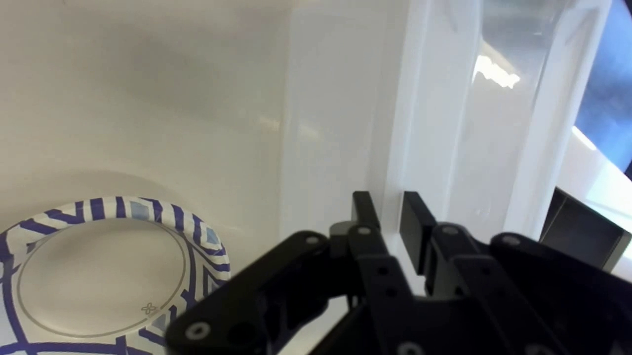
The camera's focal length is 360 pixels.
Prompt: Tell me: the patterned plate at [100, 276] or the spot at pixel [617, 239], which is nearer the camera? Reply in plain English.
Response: Weighing the patterned plate at [100, 276] against the spot at pixel [617, 239] for camera distance, the nearer is the patterned plate at [100, 276].

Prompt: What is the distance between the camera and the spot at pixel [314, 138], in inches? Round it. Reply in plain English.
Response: Relative to the camera, the spot at pixel [314, 138] sits at a depth of 12 in.

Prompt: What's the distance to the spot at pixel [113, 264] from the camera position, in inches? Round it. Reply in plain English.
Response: Along the camera's viewing axis, the spot at pixel [113, 264] is 10 in out.

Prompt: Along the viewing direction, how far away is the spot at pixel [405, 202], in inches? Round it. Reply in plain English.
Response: The camera is separated from the spot at pixel [405, 202] by 6 in.

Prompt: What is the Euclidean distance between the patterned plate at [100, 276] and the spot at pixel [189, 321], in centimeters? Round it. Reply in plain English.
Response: The straight-line distance between the patterned plate at [100, 276] and the spot at pixel [189, 321] is 21 cm.

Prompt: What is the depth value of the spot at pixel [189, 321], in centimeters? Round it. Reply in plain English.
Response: The distance between the lens and the spot at pixel [189, 321] is 8 cm.

